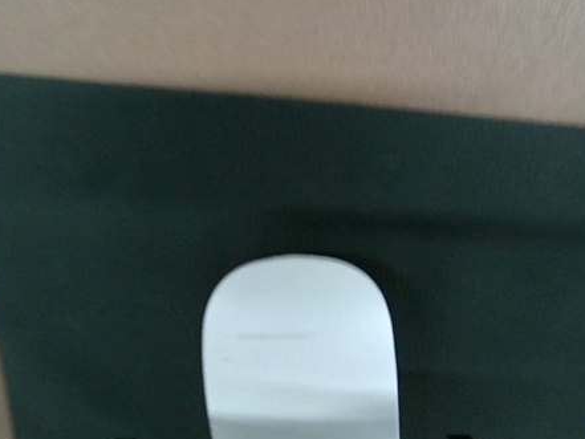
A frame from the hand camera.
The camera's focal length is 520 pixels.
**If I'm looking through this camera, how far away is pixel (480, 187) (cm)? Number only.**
14.5

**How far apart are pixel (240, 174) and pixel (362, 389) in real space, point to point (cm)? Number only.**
7.4

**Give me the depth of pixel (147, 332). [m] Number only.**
0.177

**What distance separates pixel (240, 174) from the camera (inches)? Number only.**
6.1

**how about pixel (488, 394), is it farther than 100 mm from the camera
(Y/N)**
Y.

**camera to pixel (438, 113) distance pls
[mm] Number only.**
141

